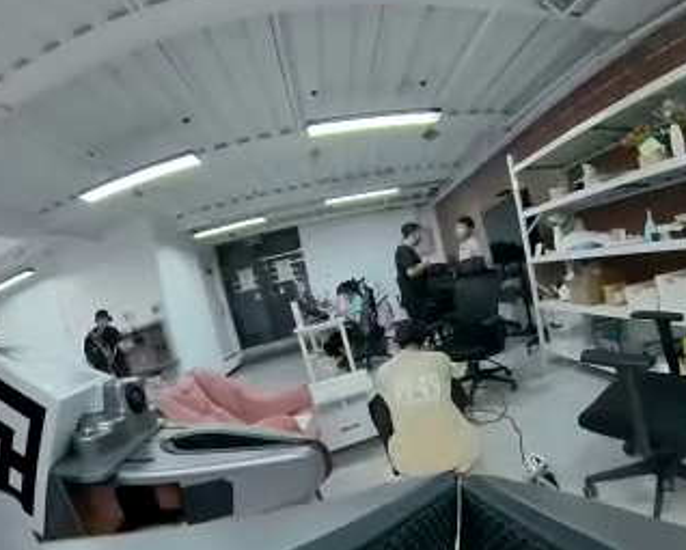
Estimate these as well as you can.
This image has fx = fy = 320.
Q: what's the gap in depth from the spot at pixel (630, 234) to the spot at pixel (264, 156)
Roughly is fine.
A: 7 feet.
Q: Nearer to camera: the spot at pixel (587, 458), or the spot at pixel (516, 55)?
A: The spot at pixel (587, 458).
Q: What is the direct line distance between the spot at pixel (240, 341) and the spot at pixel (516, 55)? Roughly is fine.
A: 20 feet.
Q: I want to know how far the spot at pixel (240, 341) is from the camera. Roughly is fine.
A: 21 feet.
